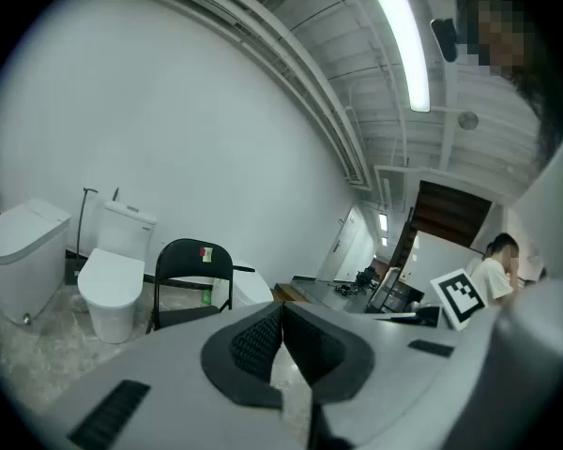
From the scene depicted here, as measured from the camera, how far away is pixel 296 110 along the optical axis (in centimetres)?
156.9

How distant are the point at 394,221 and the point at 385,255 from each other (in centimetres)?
208.5

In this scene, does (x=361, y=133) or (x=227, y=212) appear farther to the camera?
(x=361, y=133)

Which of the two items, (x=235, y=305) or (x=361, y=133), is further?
(x=361, y=133)

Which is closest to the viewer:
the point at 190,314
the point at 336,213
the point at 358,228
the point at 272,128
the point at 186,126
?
the point at 190,314

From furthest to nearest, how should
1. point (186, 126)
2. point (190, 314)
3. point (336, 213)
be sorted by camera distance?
point (336, 213) > point (186, 126) > point (190, 314)

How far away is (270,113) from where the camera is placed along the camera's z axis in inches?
54.76

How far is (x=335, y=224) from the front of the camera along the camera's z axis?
309.4 cm

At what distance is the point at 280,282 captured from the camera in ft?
8.14

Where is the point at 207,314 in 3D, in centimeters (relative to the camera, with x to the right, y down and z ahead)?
(-41.6, 50.2, 65.8)

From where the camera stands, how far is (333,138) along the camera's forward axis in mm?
1979

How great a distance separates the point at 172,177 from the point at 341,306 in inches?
122.35

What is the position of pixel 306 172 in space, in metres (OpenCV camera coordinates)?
(0.371, -0.797, 2.041)

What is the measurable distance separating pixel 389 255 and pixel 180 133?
22.626 ft

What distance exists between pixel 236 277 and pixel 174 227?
0.77 meters

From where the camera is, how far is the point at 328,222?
288.4cm

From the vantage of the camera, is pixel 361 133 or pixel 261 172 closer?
pixel 261 172

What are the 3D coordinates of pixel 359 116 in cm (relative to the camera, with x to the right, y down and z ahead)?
(111.8, -156.8, 160.9)

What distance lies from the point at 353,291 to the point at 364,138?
3.96m

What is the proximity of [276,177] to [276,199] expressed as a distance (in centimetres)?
28.0

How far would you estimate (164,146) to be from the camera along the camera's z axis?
901 millimetres

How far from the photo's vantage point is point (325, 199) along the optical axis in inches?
100.06

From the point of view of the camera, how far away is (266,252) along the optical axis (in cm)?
204.1
